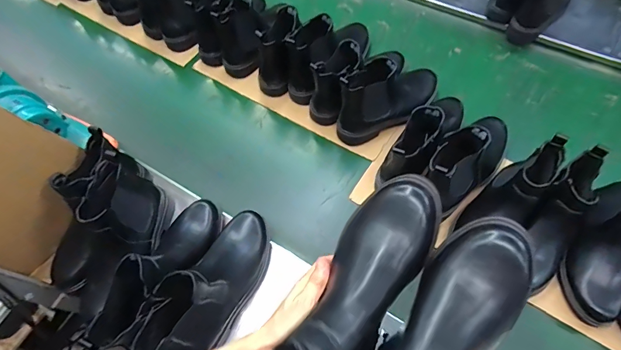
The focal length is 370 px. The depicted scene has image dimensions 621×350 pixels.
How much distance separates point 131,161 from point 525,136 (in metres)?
0.815

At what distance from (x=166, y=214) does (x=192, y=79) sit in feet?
1.527

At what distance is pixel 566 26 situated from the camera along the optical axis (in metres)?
0.910

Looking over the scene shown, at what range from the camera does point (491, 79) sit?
0.865 metres

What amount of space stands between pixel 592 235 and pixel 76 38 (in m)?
1.497

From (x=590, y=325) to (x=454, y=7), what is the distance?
2.648 ft

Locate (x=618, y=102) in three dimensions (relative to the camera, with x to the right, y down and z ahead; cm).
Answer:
(67.8, -16.0, 80.4)

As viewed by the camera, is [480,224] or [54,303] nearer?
[480,224]

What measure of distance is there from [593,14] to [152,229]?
113.3cm

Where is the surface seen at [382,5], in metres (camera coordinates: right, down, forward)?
(0.200, -0.472, 1.020)

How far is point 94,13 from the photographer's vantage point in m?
1.128

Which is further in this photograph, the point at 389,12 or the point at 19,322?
the point at 389,12

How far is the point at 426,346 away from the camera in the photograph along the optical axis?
1.095ft

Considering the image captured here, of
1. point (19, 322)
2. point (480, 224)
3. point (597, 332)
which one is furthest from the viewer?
point (19, 322)

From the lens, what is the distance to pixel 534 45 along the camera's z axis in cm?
90.3

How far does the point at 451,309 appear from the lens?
1.147 feet

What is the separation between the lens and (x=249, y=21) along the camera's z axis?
82.3 cm

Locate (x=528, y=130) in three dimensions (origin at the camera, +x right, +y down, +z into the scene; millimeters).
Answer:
(471, -96, 789)

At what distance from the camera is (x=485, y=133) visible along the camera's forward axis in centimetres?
60.1

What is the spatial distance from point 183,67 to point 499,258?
2.877ft

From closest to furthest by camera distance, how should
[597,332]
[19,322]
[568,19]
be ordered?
[597,332], [19,322], [568,19]

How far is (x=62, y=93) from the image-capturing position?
0.914 m

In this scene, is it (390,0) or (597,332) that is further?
(390,0)
